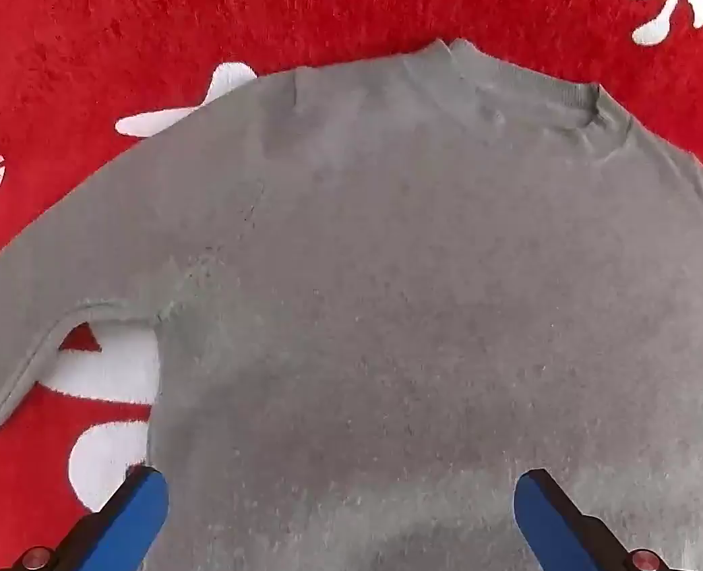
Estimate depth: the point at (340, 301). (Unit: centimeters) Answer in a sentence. The point at (340, 301) lies at roughly 20 centimeters from the camera.
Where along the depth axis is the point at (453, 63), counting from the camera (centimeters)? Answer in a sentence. Relative to the camera, the point at (453, 63) sits at a depth of 26 centimeters.
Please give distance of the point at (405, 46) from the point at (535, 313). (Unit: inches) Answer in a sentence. The vector from the point at (405, 46) to the point at (535, 313) has a length of 8 inches.
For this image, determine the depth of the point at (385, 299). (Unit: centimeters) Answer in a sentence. Along the camera's viewing axis, the point at (385, 299) is 20 centimeters out.
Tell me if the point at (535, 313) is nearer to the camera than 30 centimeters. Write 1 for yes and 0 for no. 1
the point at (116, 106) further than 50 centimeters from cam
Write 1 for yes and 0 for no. 0
